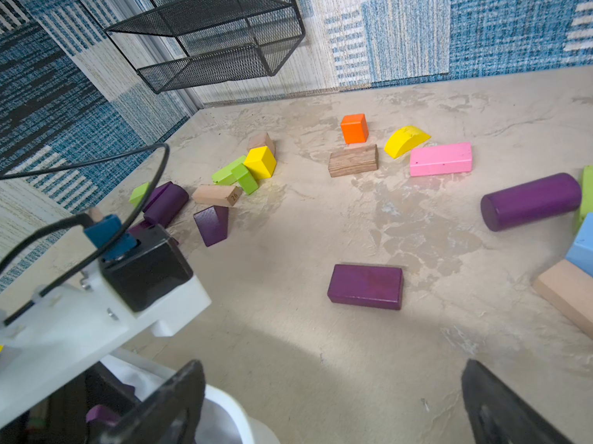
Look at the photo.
**Question:** If you scatter-plot the objects' pixel coordinates on matplotlib's default y-up axes without inverting them, which of the purple cylinder at (531, 201) or the purple oblong bar at (365, 285) is plotted lower?
**Answer:** the purple cylinder

**Question:** Compared with the purple oblong bar at (365, 285), does the purple cylinder at (531, 201) have more room between it and the photo's bottom edge?
**Answer:** yes

**Question:** Between the purple cylinder at (531, 201) and the image centre, which has the larger pixel x-coordinate, the object or the centre?
**Answer:** the object

**Question:** Turn the picture upside down. Is the purple oblong bar at (365, 285) now to the right or left of the purple cylinder at (531, 201)?
**Answer:** right

